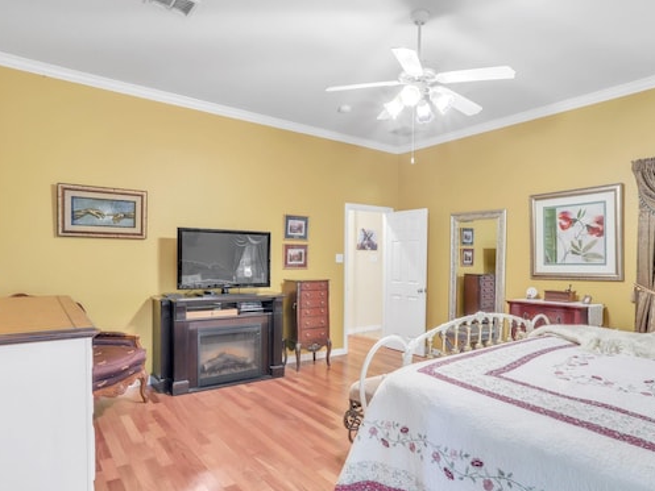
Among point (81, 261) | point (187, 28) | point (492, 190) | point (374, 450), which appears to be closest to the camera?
point (374, 450)

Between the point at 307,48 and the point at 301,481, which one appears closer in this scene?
the point at 301,481

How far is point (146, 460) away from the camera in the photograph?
8.65 feet

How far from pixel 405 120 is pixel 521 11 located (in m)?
2.21

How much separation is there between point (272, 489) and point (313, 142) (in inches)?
156

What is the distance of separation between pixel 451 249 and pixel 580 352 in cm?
304

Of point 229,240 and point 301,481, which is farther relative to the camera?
point 229,240

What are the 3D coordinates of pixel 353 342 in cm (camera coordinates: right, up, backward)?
(41, -149, -627)

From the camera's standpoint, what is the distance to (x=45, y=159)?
371 centimetres

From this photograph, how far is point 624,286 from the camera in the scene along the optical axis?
11.9 feet

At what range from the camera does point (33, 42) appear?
330 centimetres

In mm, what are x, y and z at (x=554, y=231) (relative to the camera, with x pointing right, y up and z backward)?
(2325, 147, -4155)

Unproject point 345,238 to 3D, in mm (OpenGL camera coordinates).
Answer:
(255, 85, -5521)

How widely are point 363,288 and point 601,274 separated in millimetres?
4031

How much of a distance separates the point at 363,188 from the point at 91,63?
332 cm

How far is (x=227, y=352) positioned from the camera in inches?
164

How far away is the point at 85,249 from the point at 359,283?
14.4 feet

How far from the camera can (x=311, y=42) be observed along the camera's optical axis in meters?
3.12

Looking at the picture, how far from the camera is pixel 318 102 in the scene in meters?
4.32

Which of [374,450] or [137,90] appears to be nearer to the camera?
[374,450]

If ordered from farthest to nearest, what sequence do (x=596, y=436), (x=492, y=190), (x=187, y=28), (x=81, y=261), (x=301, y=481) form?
(x=492, y=190) > (x=81, y=261) > (x=187, y=28) > (x=301, y=481) > (x=596, y=436)

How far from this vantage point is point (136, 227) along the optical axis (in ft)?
13.3

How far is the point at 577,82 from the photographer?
3649 millimetres
